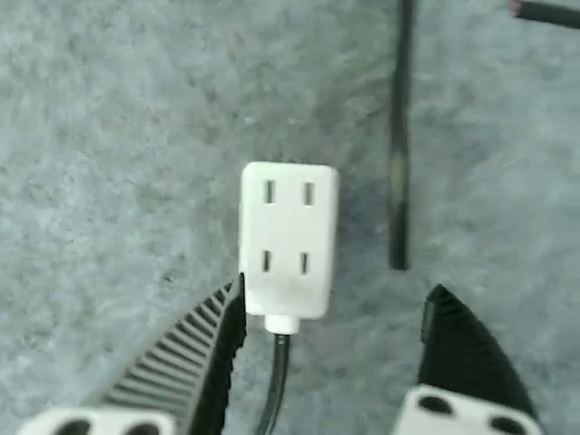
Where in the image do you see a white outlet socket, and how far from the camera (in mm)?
(287, 239), 121 mm

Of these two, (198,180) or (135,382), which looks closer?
(135,382)

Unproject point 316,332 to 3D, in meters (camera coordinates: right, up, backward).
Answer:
(0.012, -0.040, -0.138)

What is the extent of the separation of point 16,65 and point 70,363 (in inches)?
3.87

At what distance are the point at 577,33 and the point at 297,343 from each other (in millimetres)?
131

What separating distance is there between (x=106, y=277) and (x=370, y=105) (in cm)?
10.2

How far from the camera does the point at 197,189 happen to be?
13.3 cm

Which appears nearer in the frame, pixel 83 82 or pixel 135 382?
pixel 135 382

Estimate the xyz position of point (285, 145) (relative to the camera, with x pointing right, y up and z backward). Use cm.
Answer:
(0.1, 2.2, -13.1)

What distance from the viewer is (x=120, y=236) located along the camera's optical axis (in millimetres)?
135

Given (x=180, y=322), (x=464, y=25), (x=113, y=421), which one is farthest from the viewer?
(x=464, y=25)

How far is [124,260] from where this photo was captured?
13.6 centimetres

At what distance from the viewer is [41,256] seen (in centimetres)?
13.6

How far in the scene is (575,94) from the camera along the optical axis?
0.127 metres

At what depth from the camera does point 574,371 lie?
0.459 ft

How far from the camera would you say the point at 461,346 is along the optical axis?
9.2 cm

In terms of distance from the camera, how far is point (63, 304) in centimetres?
13.8
